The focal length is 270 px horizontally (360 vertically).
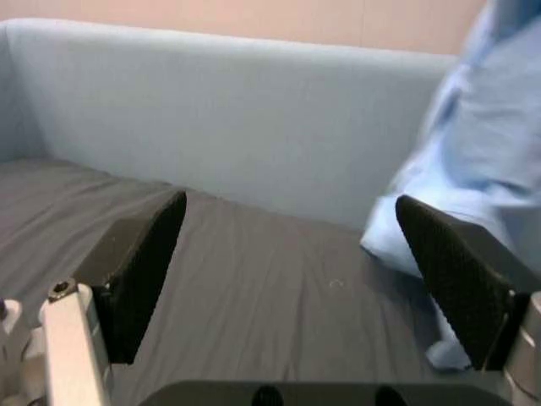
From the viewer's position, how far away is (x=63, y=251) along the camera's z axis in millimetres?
501

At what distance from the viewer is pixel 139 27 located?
891 mm

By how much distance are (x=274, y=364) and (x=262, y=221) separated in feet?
1.027

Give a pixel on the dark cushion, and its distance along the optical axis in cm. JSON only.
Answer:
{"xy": [254, 288], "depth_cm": 48.2}

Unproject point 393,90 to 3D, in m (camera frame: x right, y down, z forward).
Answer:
(0.301, -0.206, 0.657)

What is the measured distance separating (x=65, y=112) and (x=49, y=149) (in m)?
0.125

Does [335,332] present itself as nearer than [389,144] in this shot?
Yes

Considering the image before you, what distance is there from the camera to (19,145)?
0.886 meters

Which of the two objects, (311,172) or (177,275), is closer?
(177,275)

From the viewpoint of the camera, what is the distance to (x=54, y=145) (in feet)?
2.944

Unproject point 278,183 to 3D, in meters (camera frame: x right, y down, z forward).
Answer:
(0.028, -0.042, 0.757)

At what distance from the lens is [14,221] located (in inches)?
22.21

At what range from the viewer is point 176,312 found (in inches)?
16.83

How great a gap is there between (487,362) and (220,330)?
371 millimetres

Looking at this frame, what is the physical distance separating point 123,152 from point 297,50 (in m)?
0.570

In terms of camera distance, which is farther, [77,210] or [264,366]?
[77,210]

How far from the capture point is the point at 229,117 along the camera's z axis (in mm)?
753

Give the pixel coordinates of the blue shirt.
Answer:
(473,169)

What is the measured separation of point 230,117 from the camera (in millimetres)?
752
